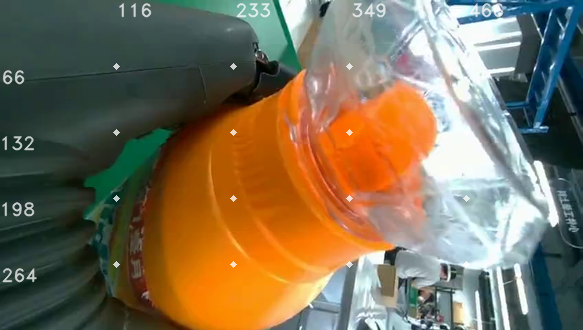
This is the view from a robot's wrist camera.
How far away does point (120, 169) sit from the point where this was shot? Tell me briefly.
Somewhere near 30 centimetres.
